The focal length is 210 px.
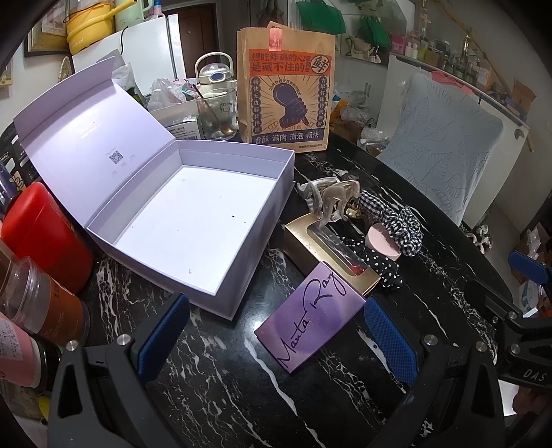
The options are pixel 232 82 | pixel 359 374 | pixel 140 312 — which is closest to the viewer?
pixel 359 374

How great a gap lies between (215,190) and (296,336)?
23.8 cm

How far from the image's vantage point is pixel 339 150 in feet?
1.277

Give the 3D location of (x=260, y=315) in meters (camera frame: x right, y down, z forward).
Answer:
(-0.014, 0.080, 0.197)

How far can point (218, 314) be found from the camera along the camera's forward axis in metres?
0.190

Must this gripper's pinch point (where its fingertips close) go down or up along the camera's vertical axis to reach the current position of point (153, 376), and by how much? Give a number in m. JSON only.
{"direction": "down", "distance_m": 0.022}

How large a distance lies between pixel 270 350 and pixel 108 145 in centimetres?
35.5

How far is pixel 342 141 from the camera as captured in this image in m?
0.418

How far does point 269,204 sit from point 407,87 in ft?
5.301

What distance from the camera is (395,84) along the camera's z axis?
1.102 meters

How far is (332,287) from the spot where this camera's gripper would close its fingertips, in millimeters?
52

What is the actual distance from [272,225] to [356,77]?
7.578ft

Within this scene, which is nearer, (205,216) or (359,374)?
(359,374)

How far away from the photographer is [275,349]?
0.527 feet

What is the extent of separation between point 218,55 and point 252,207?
0.421 meters

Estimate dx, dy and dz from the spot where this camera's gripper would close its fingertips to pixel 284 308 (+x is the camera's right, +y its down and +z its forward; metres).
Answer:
(0.008, 0.027, 0.037)

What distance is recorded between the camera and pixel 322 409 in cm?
13.5

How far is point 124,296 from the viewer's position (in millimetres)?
202

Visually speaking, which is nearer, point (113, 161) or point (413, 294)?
point (413, 294)

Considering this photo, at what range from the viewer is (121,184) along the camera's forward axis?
24.5 cm

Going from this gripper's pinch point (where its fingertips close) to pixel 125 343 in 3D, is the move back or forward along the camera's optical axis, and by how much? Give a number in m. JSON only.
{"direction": "back", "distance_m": 0.071}

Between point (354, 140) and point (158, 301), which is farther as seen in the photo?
point (354, 140)

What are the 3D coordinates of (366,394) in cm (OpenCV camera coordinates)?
(8.4, 14.9, 13.9)

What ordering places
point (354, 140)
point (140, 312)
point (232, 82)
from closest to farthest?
point (140, 312) → point (232, 82) → point (354, 140)

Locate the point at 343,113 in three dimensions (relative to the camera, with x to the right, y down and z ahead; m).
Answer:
(0.632, -1.109, 1.654)

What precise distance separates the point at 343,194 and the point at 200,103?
363mm

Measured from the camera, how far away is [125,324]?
180mm
